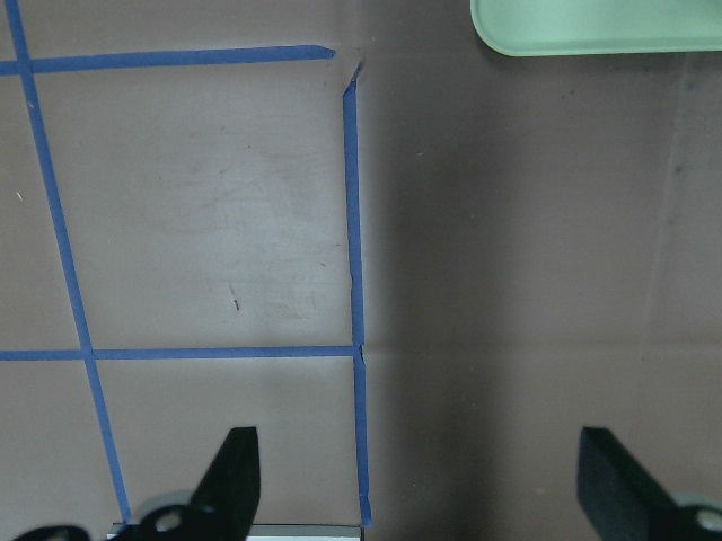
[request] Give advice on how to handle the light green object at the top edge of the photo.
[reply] Move the camera to see all of it first, then grip it gently by its edge and keep it level.
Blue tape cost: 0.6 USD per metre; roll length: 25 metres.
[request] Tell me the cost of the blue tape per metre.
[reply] The blue tape costs 0.6 USD per metre.
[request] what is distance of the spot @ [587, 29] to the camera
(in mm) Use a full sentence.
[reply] The z-distance from the camera to the spot @ [587, 29] is 357 millimeters.
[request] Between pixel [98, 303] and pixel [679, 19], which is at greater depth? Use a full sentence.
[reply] Between pixel [679, 19] and pixel [98, 303], the one that lies farther from the camera is pixel [98, 303].
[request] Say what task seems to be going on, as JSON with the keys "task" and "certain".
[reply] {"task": "unclear; the gripper is over a surface marked with a tape grid, holding nothing visible", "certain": false}
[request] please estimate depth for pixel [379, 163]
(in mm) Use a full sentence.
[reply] Pixel [379, 163] sits 395 millimeters from the camera.
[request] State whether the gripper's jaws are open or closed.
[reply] The gripper's jaws are open, with a wide gap between them.
